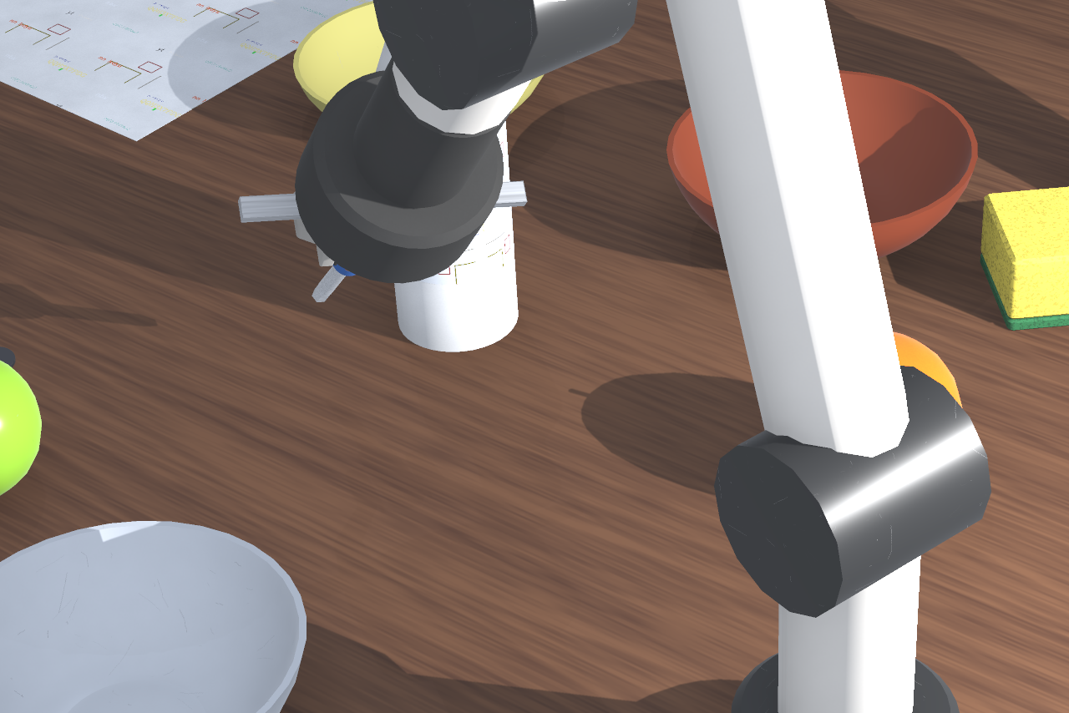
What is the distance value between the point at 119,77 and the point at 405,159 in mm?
510

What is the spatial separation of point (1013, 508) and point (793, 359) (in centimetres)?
28.9

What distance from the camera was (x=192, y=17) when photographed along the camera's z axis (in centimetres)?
153.4

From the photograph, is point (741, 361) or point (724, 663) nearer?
point (724, 663)

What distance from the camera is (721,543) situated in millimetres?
1112

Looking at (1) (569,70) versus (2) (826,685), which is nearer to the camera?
(2) (826,685)

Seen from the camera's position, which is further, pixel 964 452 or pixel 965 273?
pixel 965 273

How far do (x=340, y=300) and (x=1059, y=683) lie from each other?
1.413 ft

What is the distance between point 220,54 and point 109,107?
0.081 meters

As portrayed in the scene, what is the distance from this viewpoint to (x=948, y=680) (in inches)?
40.74

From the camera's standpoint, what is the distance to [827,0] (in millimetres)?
1511

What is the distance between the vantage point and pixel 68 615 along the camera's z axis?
1.060 meters

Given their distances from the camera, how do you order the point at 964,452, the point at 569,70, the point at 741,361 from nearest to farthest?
1. the point at 964,452
2. the point at 741,361
3. the point at 569,70

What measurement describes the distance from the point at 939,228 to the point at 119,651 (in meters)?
0.492

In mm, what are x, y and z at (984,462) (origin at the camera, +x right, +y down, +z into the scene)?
(160, 38, 900)

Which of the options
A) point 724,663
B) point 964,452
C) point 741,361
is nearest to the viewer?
point 964,452

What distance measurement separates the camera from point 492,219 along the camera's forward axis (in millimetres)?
1204

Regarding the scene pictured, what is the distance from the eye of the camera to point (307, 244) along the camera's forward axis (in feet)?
4.342

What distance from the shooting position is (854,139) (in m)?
1.345

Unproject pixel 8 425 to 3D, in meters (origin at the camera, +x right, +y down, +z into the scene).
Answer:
(-0.234, 0.031, 1.129)

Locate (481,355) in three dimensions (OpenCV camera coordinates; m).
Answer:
(-0.026, -0.001, 1.235)

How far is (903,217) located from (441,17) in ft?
1.289

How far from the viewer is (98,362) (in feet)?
4.090
